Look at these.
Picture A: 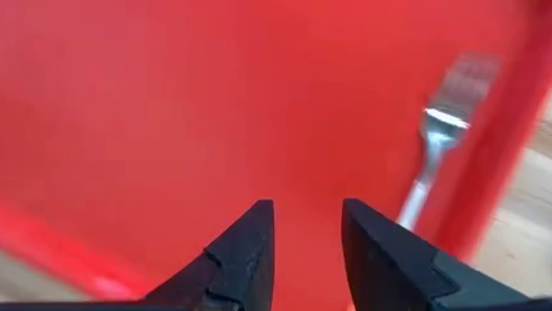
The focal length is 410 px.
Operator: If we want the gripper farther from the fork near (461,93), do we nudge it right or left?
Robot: left
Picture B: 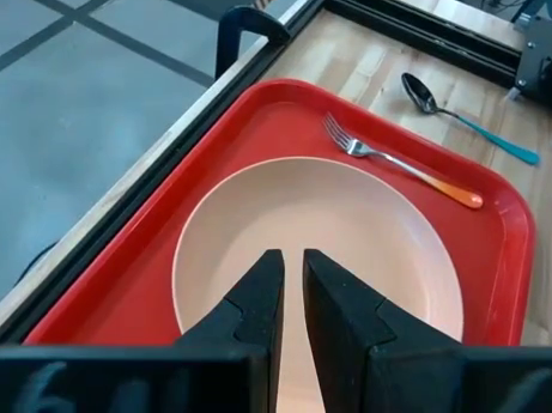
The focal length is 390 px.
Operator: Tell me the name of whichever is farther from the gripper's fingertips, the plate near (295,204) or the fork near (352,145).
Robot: fork
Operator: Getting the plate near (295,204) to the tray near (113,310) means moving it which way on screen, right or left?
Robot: left
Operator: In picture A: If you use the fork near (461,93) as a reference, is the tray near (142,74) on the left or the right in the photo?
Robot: left
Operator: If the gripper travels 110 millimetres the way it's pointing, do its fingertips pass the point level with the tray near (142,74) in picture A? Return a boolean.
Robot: false
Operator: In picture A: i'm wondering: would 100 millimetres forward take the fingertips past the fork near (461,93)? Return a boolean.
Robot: false
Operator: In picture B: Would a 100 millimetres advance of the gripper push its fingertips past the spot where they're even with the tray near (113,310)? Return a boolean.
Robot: false
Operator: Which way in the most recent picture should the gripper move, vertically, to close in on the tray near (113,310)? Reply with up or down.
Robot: down
